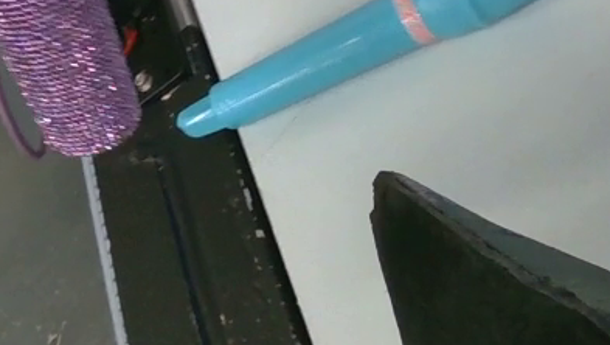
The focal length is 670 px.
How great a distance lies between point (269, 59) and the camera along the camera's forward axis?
0.405 metres

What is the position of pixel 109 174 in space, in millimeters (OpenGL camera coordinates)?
(-147, -2, -488)

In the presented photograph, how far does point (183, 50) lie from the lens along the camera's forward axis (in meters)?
0.480

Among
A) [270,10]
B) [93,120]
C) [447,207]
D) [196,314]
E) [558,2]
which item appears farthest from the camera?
[270,10]

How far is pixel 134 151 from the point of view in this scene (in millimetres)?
480

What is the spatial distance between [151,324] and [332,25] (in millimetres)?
221

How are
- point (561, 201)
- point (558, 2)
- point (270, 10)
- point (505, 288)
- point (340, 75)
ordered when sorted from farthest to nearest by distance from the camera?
point (270, 10) → point (340, 75) → point (558, 2) → point (561, 201) → point (505, 288)

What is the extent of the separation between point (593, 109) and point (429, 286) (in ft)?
0.813

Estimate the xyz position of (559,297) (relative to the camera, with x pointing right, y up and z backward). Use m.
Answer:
(0.029, -0.014, -0.087)

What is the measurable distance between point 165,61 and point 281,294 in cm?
19.5

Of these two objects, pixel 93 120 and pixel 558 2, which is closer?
pixel 93 120

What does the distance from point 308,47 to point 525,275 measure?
30.9 cm

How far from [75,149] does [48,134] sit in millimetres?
10

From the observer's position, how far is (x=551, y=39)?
35.8 cm

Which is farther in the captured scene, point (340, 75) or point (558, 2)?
point (340, 75)

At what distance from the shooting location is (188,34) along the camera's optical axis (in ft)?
1.590

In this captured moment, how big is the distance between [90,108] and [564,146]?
9.13 inches

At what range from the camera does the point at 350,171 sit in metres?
0.395

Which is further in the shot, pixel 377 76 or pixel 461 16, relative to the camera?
pixel 377 76

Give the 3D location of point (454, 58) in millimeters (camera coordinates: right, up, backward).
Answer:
(79, 63, -381)

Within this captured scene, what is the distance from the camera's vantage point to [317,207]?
40.1cm

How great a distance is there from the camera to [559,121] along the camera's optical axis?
346 millimetres

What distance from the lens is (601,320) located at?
0.078m
